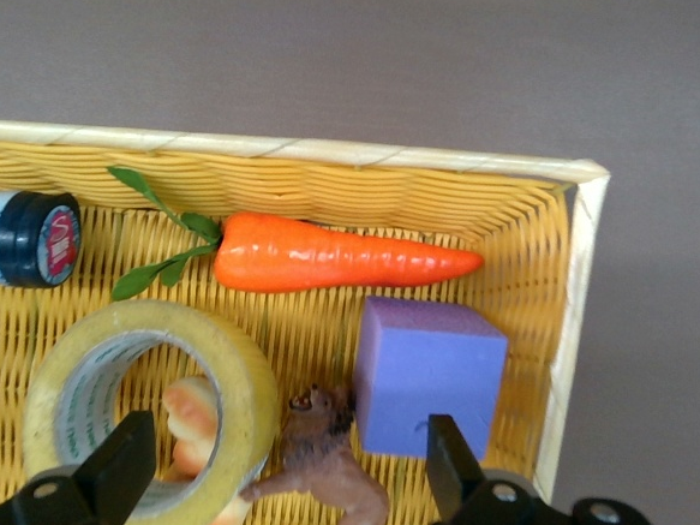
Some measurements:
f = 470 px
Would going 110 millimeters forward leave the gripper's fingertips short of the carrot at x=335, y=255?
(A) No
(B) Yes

A

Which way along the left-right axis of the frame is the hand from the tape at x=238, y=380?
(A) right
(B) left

A

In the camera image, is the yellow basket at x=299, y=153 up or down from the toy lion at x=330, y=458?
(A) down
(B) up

B

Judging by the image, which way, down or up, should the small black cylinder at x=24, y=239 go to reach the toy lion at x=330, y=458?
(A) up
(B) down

B

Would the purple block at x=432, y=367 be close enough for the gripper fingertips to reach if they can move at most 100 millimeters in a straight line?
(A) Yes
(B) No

A

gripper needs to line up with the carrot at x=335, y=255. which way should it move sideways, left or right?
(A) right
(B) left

A

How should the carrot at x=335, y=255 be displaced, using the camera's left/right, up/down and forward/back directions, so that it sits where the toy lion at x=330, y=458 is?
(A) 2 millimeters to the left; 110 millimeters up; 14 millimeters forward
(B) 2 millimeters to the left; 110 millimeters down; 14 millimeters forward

B

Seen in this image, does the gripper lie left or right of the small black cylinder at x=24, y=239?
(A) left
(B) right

B

